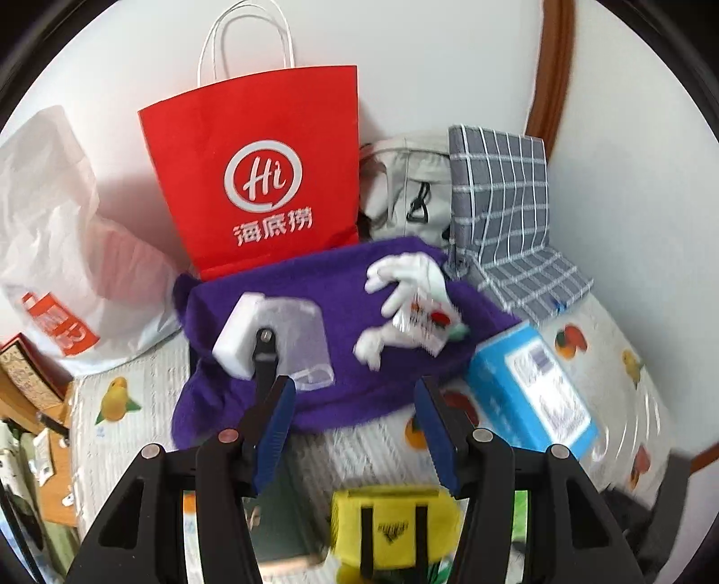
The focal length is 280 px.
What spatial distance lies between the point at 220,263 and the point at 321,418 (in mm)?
230

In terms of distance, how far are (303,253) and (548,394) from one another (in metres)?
0.332

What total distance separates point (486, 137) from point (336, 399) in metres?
0.381

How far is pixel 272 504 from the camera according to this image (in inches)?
6.06

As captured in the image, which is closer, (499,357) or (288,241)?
(499,357)

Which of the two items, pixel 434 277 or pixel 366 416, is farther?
pixel 434 277

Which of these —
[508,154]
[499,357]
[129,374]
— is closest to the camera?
[499,357]

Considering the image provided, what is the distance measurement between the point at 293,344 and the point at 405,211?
242mm

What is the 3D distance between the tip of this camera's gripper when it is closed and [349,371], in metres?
0.159

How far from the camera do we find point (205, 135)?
198 millimetres

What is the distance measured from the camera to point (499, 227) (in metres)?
0.362

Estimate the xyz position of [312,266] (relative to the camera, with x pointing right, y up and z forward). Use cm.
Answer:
(-5.5, 6.1, 35.8)

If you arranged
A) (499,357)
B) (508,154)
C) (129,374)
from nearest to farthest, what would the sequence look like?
1. (499,357)
2. (129,374)
3. (508,154)

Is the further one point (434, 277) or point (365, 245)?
point (365, 245)

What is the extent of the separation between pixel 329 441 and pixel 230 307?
0.207 meters

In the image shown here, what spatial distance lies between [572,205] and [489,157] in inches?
14.47

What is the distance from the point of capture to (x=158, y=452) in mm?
61

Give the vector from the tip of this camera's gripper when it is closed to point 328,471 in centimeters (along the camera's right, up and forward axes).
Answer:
(-2.4, -11.3, 9.5)

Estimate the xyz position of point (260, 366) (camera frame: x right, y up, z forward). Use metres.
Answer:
(-0.096, -0.056, 0.267)

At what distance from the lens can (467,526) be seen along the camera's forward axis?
4.5cm

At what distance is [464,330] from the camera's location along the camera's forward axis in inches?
11.91

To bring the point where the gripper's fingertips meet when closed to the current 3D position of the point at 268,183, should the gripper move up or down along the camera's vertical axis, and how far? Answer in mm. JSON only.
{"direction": "up", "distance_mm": 174}

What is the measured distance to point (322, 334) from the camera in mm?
316

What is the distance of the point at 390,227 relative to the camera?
396 mm

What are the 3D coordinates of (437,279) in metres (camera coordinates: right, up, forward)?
(0.094, 0.037, 0.301)

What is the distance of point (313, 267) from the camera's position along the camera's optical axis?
358 mm

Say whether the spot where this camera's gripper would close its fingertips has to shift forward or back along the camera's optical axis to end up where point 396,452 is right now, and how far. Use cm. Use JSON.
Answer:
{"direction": "forward", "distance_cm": 10.7}
